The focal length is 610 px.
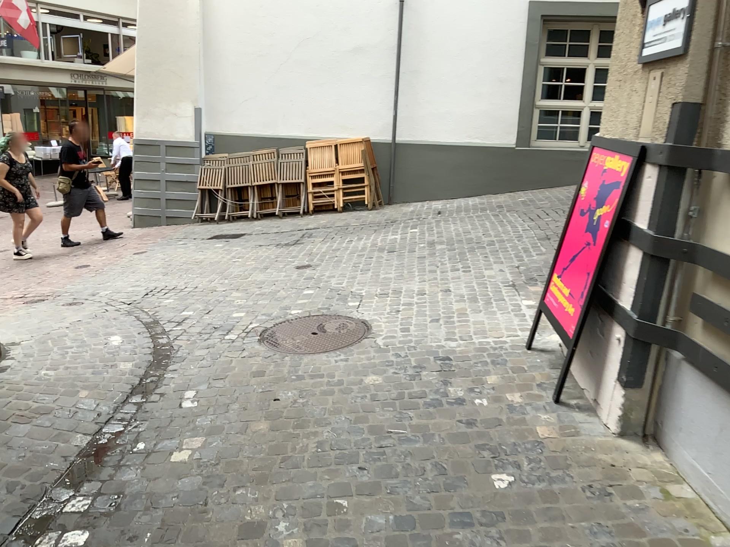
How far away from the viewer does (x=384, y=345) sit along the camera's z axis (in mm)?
3820

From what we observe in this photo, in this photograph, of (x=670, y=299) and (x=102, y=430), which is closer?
(x=670, y=299)

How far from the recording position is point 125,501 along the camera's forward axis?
2367 mm

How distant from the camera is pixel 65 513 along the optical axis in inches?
91.0

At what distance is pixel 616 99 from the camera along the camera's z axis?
3.05m

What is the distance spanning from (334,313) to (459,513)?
242cm

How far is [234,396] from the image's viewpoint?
10.6ft

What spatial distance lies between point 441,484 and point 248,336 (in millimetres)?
2110

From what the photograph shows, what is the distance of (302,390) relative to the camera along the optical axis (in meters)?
3.26

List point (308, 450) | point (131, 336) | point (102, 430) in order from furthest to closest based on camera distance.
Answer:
point (131, 336)
point (102, 430)
point (308, 450)

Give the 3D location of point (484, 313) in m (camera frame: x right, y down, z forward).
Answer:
(0.87, 0.27, 4.22)

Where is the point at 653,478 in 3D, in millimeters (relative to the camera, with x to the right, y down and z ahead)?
(1135, 792, 2352)

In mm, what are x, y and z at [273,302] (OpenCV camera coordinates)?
(-683, 226, 4879)

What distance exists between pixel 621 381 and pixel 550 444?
16.1 inches

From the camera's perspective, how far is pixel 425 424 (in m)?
2.82

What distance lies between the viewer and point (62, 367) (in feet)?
11.6

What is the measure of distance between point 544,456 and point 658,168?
127 cm

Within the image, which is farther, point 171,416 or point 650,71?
point 171,416

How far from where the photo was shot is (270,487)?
242cm

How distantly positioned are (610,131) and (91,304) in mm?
3931

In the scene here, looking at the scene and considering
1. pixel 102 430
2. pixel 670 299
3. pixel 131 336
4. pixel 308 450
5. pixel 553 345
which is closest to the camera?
pixel 670 299

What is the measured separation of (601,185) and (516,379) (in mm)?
1083
